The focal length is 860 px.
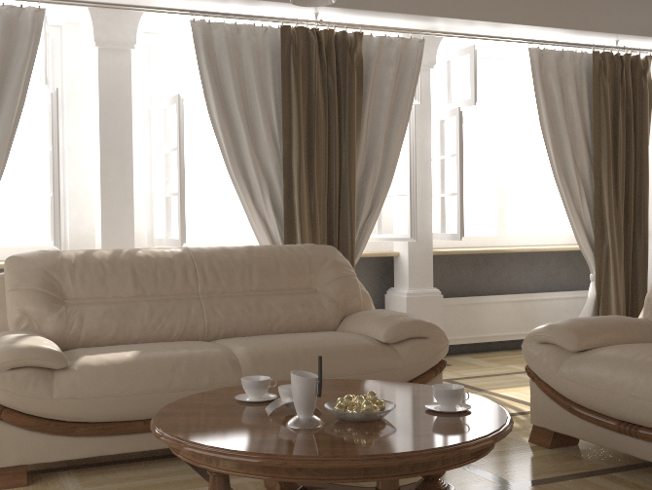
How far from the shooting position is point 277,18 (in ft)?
16.8

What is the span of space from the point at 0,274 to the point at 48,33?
5.65 feet

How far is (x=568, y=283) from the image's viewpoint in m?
7.10

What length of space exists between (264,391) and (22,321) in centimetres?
141

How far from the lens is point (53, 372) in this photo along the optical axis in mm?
3399

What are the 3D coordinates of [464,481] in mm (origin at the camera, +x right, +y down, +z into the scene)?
(535, 915, 3368)

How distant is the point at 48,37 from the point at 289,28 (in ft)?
4.74

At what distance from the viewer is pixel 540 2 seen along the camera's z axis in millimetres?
5815

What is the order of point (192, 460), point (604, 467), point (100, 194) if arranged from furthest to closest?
point (100, 194) > point (604, 467) > point (192, 460)

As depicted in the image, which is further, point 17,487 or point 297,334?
point 297,334

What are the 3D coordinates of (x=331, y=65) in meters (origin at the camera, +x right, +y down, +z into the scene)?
(0.03, -1.10, 5.29)

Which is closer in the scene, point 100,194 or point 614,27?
point 100,194

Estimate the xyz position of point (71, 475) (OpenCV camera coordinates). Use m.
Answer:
(-1.03, 0.93, 3.46)

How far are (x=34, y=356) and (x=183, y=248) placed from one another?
1199mm

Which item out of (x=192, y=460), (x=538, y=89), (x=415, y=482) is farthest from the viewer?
(x=538, y=89)

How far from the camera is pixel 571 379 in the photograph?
3.65 meters

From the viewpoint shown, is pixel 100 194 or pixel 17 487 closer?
pixel 17 487

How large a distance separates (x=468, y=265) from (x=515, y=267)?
438 mm

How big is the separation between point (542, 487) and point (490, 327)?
3391 millimetres

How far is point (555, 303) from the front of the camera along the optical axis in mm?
6900

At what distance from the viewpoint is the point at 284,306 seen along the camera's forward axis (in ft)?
14.2

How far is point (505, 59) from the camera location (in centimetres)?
694

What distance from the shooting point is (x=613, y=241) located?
6.13m
